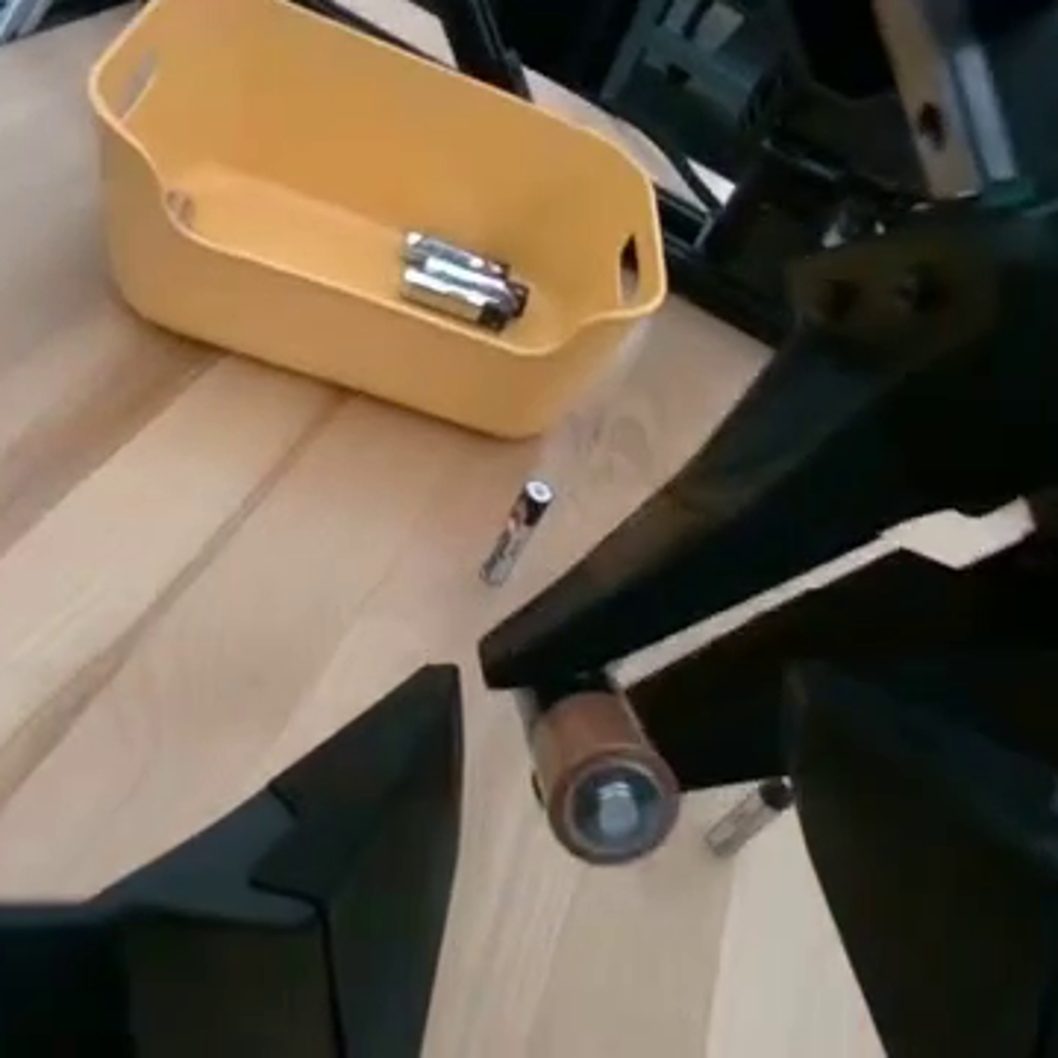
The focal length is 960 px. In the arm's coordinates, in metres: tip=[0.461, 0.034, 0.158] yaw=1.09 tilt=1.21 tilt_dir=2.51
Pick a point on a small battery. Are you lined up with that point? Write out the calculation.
Small battery: pixel (533, 501)
Where the gripper would land if lowered vertically: (603, 714)
Gap right in the picture ≈ 0.035 m (as if seen from straight overhead; perspective puts the point's pixel left of the landing spot)
Gap up in the picture ≈ 0.163 m
Picture right, in the arm's axes = (cos(yaw), sin(yaw)) = (cos(1.09), sin(1.09)) = (0.462, 0.887)
Picture up, in the arm's axes = (-sin(yaw), cos(yaw)) = (-0.887, 0.462)
Move = gap right × picture right + gap up × picture up = 0.035 × (0.462, 0.887) + 0.163 × (-0.887, 0.462) = (-0.128, 0.106) m
Goal = tip + move = (0.461, 0.034) + (-0.128, 0.106) = (0.333, 0.140) m
Distance to move = √((-0.128)² + 0.106²) = 0.166 m
Lined up (within 0.02 m)? 0.166 ≥ 0.02, so no
